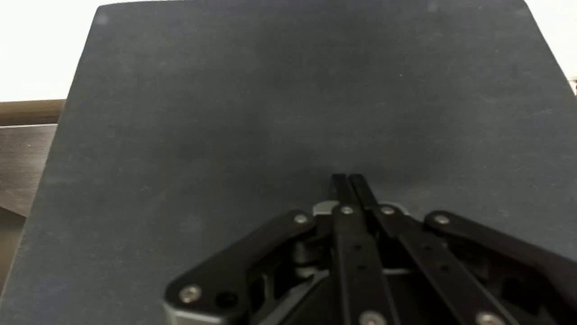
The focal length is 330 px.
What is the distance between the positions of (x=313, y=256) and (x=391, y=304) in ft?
0.16

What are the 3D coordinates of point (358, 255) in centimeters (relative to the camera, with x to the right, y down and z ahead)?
(1.9, 2.6, 9.4)

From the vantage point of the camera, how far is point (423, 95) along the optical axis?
0.811 ft

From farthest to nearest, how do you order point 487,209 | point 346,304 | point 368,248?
point 487,209
point 368,248
point 346,304

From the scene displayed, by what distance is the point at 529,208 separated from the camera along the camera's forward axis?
0.20 meters

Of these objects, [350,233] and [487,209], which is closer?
[350,233]

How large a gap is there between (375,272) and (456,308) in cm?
2.0

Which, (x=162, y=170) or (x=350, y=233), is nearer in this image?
(x=350, y=233)

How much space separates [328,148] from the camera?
229 mm

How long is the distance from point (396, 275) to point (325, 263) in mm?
33

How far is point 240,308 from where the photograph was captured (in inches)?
3.28

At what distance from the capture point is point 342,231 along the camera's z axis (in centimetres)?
10.9

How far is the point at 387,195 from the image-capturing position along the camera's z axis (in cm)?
21.1

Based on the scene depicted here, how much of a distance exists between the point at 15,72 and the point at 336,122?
0.43m

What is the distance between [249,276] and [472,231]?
0.08 m

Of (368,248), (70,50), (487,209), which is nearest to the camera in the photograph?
(368,248)

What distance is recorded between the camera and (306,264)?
0.401 ft

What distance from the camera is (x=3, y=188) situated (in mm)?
554

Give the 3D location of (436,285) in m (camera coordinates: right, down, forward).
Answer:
(0.036, 0.030, 0.083)

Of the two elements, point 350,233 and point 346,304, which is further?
point 350,233

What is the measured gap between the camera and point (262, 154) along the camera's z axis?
22.9 cm

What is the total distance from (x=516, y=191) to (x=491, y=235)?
0.403 ft

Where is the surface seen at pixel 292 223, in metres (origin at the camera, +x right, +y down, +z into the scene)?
(0.001, 0.021, 0.117)
